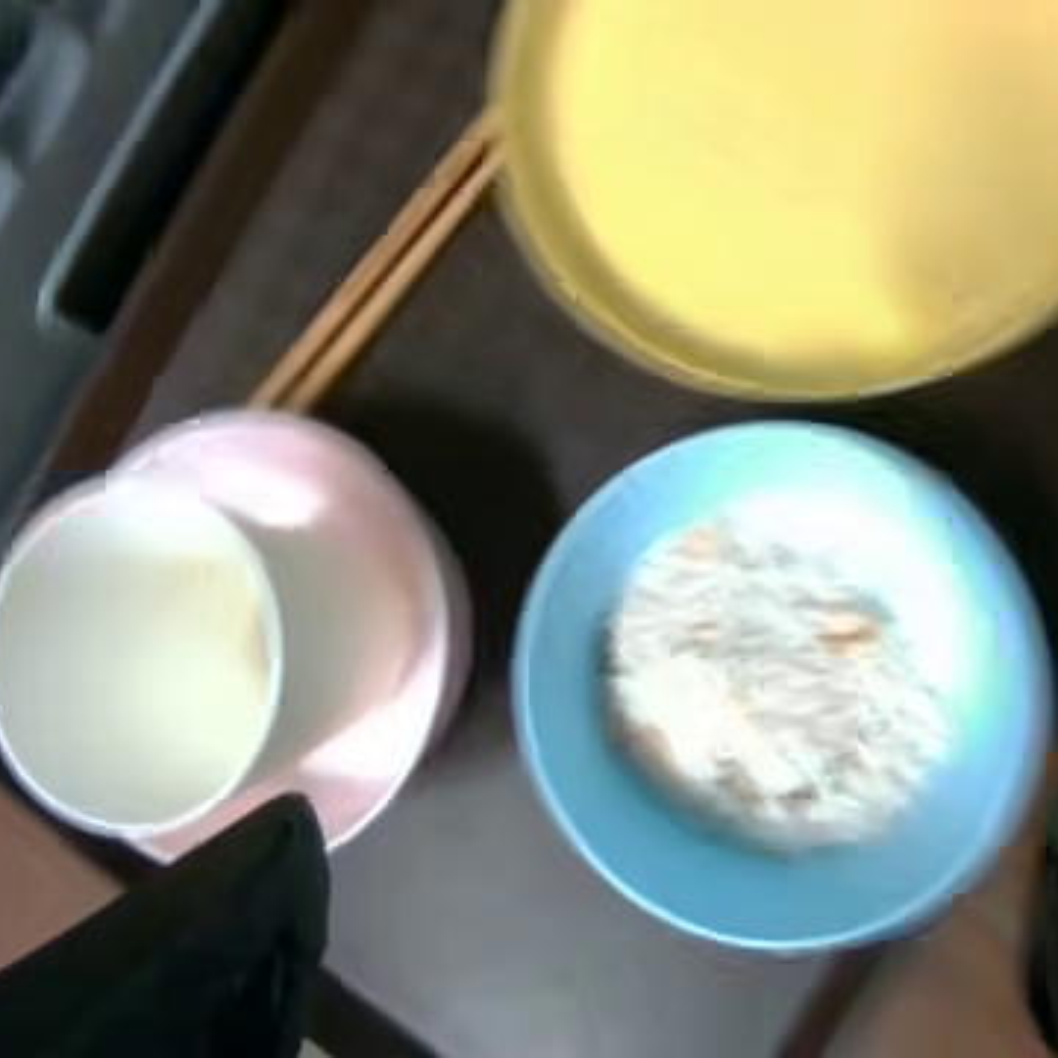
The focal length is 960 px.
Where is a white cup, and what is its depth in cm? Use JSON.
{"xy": [183, 648], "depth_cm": 24.5}
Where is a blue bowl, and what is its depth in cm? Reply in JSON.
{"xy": [836, 897], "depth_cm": 24.0}
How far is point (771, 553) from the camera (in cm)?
26.1
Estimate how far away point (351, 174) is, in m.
0.30
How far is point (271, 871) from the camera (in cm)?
8.5
